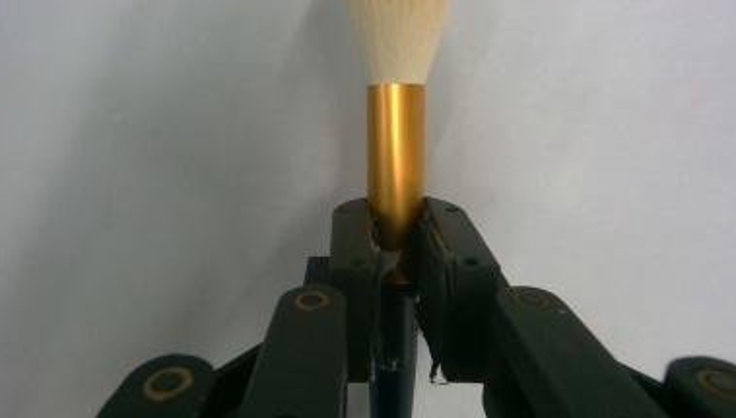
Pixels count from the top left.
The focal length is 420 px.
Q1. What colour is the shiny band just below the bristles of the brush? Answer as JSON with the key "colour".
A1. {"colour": "gold"}

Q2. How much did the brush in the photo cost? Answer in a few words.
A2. Can't tell from the photo.

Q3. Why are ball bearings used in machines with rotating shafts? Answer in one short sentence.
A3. They reduce friction so the shaft can turn smoothly.

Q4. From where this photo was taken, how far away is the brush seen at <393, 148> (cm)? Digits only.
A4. 8.7

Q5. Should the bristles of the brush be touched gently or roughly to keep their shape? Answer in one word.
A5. Gently

